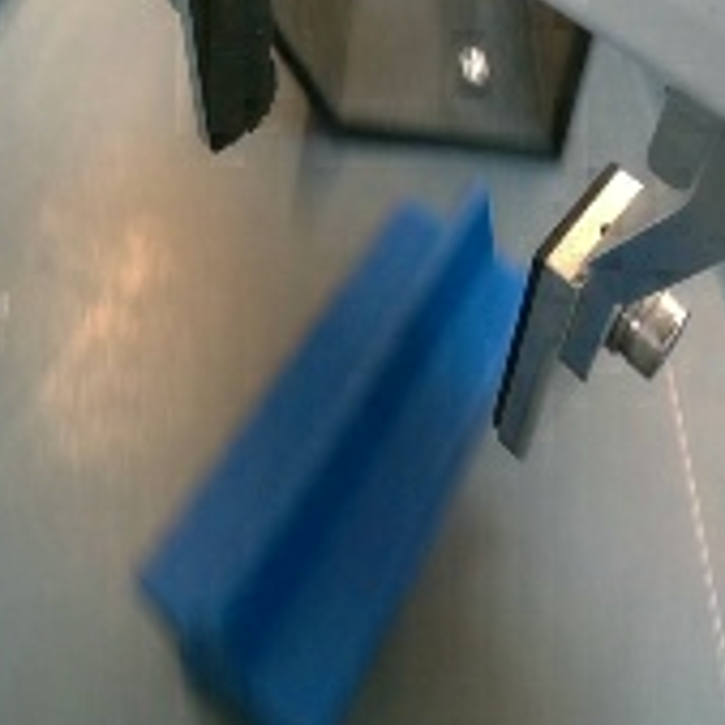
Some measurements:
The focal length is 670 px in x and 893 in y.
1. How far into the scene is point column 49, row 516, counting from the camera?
I'd say 15.9cm.
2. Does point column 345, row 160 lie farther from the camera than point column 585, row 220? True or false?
True.
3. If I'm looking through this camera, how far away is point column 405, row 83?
23.8cm from the camera.
